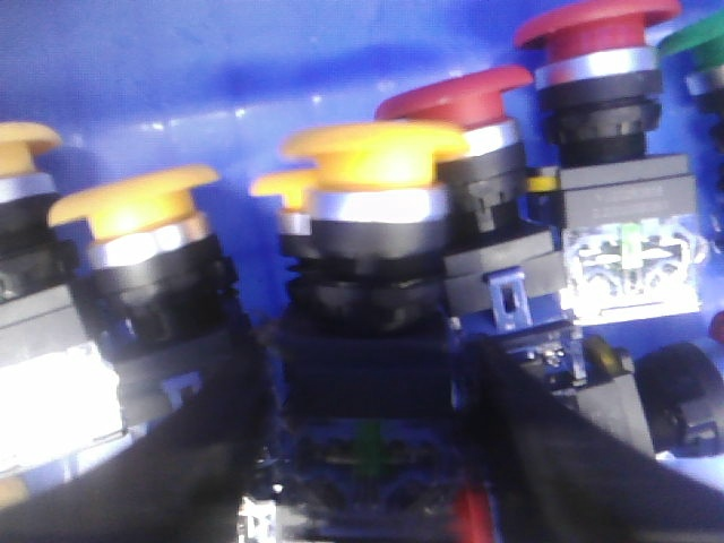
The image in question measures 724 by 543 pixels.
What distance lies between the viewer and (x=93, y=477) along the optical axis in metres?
0.07

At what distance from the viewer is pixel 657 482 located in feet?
0.20

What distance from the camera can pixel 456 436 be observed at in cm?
10.0

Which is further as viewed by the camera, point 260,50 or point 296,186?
point 260,50

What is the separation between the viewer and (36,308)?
121 millimetres

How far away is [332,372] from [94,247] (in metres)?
0.06

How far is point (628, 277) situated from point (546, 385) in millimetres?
57

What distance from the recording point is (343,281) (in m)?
0.10

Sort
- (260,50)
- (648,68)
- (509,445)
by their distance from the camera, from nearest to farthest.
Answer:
(509,445), (648,68), (260,50)

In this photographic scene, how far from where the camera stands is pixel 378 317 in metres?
0.10

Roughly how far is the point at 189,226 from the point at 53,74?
6.5 centimetres

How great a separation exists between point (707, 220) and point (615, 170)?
1.71 inches

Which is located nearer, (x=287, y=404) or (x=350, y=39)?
(x=287, y=404)

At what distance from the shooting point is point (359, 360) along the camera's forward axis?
0.10m

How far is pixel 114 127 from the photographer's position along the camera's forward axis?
148mm

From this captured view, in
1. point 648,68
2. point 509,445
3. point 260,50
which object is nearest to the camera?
point 509,445

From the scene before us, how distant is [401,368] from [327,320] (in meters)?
0.02

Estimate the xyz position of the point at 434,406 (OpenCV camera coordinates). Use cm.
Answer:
(1.3, 2.8, 9.9)

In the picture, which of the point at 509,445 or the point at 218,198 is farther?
the point at 218,198

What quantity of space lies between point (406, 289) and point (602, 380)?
6.7 centimetres

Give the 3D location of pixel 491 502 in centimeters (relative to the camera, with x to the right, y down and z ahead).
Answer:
(2.4, 4.8, 10.6)

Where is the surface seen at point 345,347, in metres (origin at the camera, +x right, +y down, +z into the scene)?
(-0.003, 0.018, 0.100)

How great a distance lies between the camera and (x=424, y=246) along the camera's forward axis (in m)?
0.10
